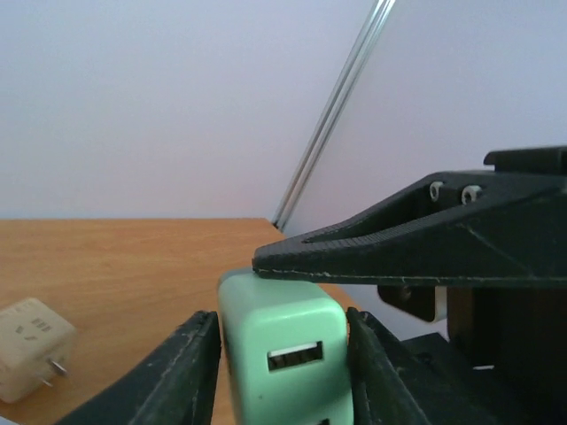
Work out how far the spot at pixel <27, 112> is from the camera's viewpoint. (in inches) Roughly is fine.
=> Approx. 17 inches
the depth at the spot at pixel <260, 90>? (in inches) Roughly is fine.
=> Approx. 25 inches
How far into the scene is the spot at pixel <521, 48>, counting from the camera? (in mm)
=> Approx. 547 millimeters
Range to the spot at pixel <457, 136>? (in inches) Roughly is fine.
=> Approx. 24 inches
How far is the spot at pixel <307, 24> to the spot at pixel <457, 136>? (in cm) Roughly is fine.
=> Approx. 34 centimeters
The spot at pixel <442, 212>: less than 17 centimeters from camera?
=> Yes
